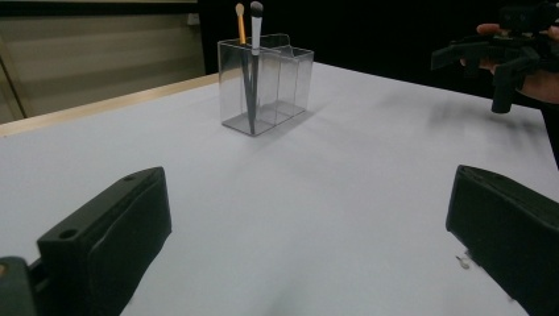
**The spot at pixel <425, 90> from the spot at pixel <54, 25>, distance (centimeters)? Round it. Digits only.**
146

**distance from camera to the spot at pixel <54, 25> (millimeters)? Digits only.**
1204

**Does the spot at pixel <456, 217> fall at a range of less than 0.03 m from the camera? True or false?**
false

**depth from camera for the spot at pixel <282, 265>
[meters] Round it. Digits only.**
0.19

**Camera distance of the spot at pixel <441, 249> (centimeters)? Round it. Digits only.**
21

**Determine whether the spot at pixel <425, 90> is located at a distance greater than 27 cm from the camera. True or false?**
true

